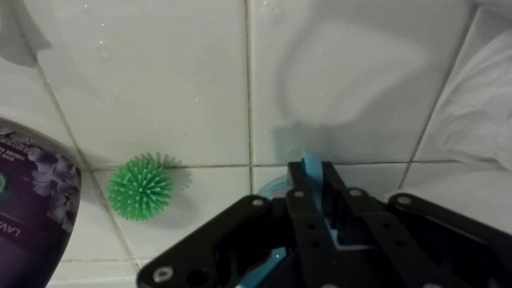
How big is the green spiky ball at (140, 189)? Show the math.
Real size ~ 3.7 cm
Edges: (117, 213), (162, 168)
Apparent size = sqrt((162 - 117)**2 + (213 - 168)**2) = 64 px
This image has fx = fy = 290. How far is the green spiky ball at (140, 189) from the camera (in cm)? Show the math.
Depth = focal length * real size / apparent size = 290 * 3.7 / 64 = 16.8 cm
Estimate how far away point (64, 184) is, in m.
0.174
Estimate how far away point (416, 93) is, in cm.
16.9
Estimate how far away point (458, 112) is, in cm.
17.4
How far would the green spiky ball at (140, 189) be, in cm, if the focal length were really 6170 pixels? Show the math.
Depth = focal length * real size / apparent size = 6170 * 3.7 / 64 = 356.7 cm
